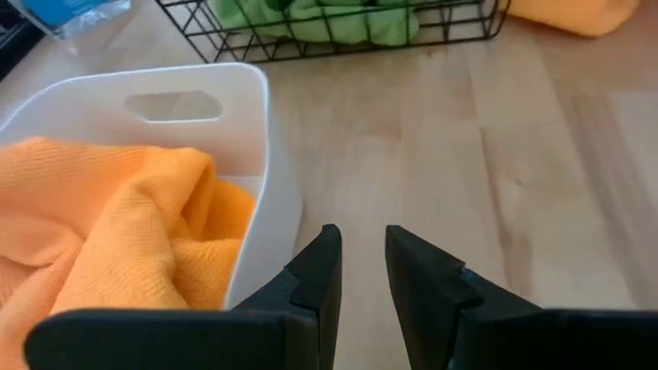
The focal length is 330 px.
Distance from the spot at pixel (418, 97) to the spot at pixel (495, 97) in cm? 4.8 cm
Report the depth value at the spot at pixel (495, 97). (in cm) 21.4 cm
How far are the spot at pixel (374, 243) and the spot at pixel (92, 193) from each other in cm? 14.5 cm
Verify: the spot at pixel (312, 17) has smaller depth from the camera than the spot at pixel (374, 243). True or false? false
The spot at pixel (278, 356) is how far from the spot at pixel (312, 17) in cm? 24.9 cm
